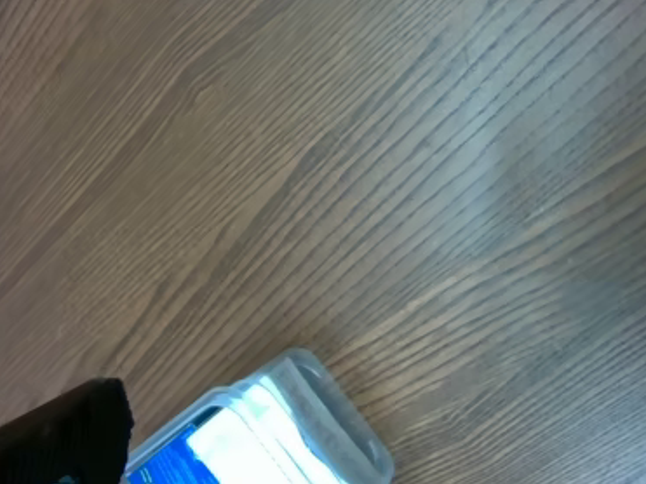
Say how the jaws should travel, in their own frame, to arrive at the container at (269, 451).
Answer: Left: 79 millimeters, down: 223 millimeters, forward: 189 millimeters.
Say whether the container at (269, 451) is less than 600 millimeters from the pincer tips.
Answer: Yes.
